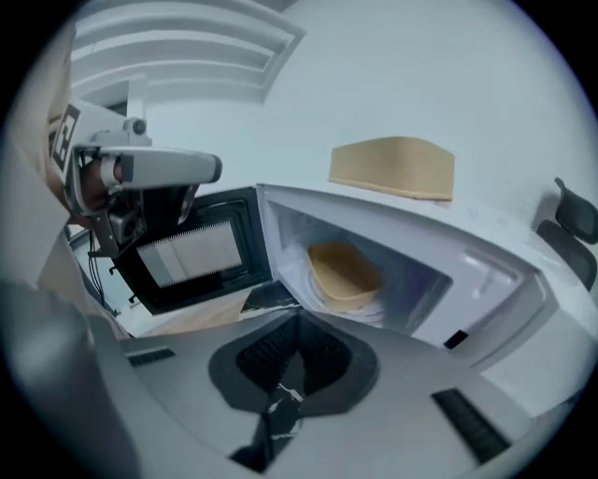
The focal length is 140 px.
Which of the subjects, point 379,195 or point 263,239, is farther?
point 263,239

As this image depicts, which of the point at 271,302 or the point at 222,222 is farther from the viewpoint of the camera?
the point at 271,302

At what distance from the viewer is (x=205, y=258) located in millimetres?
272

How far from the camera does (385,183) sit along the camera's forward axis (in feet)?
0.34

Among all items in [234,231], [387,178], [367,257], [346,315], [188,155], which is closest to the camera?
[188,155]

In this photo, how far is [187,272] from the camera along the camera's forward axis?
263 millimetres

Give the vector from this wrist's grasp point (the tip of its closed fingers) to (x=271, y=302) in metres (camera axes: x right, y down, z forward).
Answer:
(-0.061, 0.098, 0.209)

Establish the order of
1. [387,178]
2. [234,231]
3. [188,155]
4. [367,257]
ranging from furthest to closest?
1. [367,257]
2. [234,231]
3. [387,178]
4. [188,155]

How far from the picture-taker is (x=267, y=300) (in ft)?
1.05

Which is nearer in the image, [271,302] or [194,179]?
[194,179]

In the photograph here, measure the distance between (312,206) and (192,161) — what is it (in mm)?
113

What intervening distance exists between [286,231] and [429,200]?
0.880ft

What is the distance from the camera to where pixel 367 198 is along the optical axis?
0.309 ft

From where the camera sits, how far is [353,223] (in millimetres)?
107

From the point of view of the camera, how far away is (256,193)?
0.831ft

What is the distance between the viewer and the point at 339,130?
0.66 meters

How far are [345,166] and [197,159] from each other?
15.5 centimetres

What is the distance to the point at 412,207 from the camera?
78 millimetres

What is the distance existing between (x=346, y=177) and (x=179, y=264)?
0.35 meters

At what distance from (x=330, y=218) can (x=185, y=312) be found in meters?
0.41

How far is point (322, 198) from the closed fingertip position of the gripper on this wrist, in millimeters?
97

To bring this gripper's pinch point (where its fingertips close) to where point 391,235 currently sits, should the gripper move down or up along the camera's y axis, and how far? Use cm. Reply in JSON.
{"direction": "up", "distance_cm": 5.5}

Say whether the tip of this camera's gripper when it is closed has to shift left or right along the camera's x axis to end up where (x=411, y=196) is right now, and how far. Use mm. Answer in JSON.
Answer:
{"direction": "right", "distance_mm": 93}

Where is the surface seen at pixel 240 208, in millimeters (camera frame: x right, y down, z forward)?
(-113, -59, 255)

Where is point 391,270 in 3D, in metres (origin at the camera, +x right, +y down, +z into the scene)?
(0.219, 0.077, 0.301)

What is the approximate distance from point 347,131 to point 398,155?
2.516 feet

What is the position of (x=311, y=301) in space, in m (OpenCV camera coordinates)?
(0.023, 0.125, 0.266)
